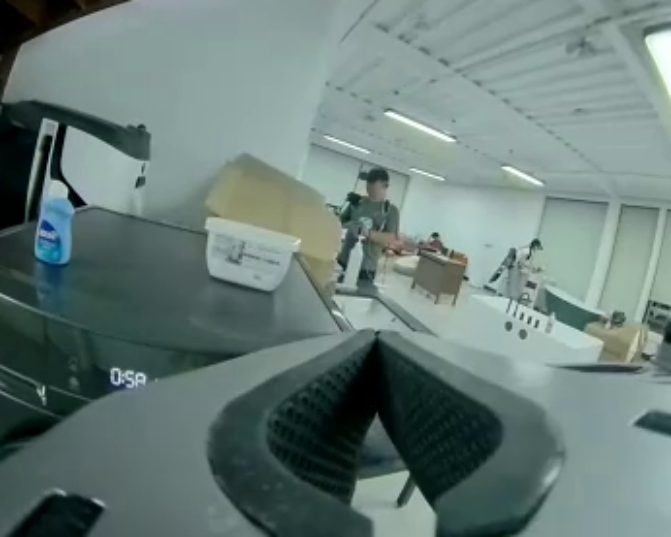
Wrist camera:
For this image, is the camera closer to the machine at pixel <132, 305> or not, when compared with point <545, 237>?
Yes.
Compare the depth of point <150, 291> and point <253, 10>. Which is farther?
Point <253, 10>.
How far away does point <123, 318> sit from the point where this was shot (cm)?
31.4 cm.
Based on this photo, what's the distance between the machine at pixel <132, 305> and point <150, 291> (cm)?
5.0 cm.
For this image, determine the depth of point <522, 59>. (Unit: cm)
169.7 cm.
Which is closest to the camera between point <561, 63> and point <128, 373>?
Point <128, 373>.
How far apart, point to point, are point <123, 318> and point <253, 10> (cm)?
173.9 cm.
